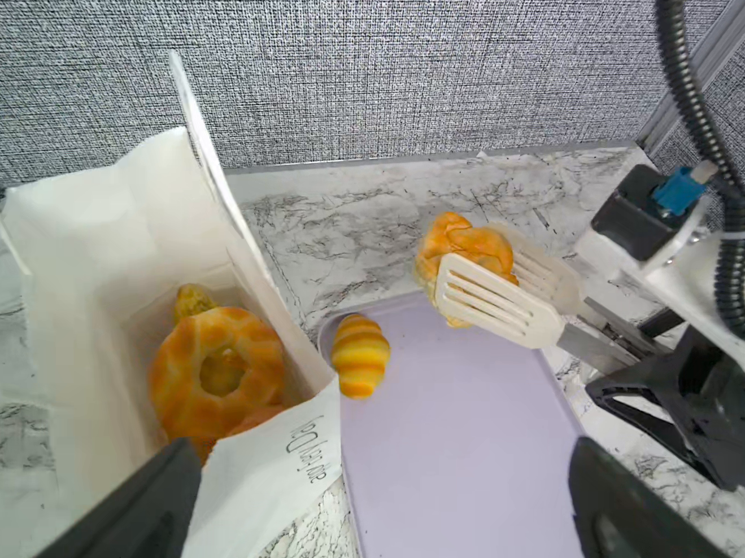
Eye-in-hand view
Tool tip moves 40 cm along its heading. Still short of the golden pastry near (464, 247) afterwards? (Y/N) N
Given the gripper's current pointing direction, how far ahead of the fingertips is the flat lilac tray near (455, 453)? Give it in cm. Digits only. 21
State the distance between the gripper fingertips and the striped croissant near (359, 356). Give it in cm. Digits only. 33
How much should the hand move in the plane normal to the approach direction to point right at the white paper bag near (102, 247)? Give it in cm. left by 21; down by 4
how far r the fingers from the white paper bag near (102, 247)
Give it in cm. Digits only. 29
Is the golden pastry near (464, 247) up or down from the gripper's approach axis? down
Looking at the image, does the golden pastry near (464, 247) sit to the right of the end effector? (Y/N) Y
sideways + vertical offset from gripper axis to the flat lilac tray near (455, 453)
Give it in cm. right by 8; down by 28
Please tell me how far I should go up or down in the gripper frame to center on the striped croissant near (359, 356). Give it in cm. down by 20
